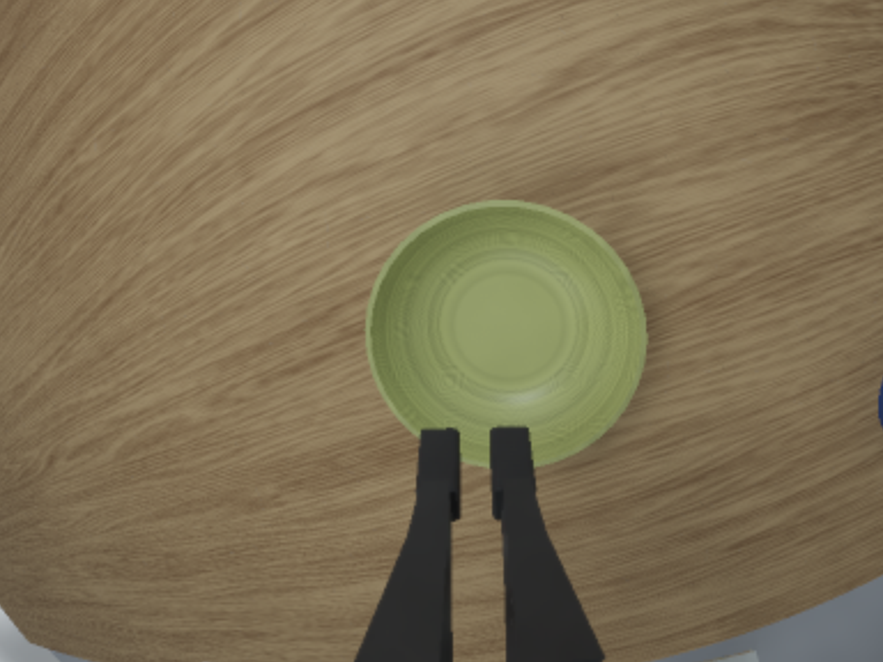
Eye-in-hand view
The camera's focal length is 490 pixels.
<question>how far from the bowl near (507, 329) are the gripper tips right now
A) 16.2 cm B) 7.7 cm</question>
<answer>A) 16.2 cm</answer>
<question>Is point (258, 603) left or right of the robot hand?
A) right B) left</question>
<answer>B) left</answer>
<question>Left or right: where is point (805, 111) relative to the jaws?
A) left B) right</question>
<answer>B) right</answer>
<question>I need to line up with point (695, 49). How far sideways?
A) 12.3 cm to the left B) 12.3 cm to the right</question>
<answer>B) 12.3 cm to the right</answer>
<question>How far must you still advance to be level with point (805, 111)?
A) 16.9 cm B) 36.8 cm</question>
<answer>A) 16.9 cm</answer>
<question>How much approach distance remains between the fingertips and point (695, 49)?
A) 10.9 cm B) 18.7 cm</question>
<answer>B) 18.7 cm</answer>
